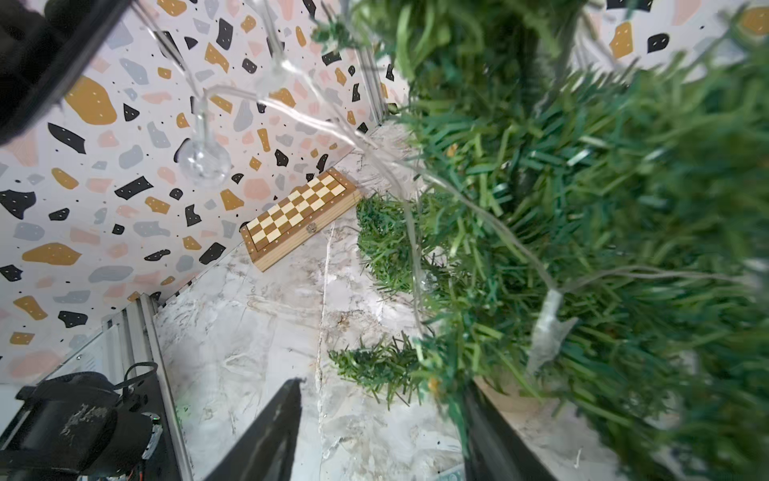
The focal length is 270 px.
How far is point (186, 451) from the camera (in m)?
0.35
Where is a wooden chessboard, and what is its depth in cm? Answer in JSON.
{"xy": [316, 203], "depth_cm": 55.3}
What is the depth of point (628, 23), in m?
0.36
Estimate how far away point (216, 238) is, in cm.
63.7
